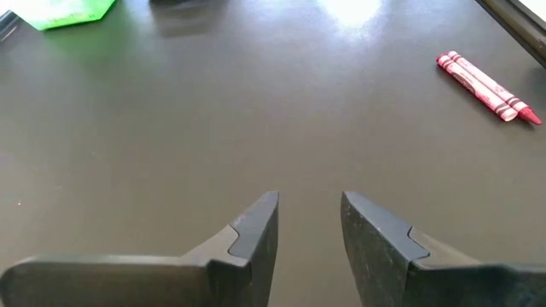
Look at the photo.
the point at [293, 187] depth: 201 mm
the point at [57, 196] z distance from camera: 238 mm
farther target (the point at [148, 72], the point at [32, 248]): the point at [148, 72]
real distance the point at [293, 187] to the point at [57, 196]: 207 mm
the point at [148, 209] minus the point at [490, 240] depth: 57 mm
viewer distance to the point at [336, 69]: 271 mm
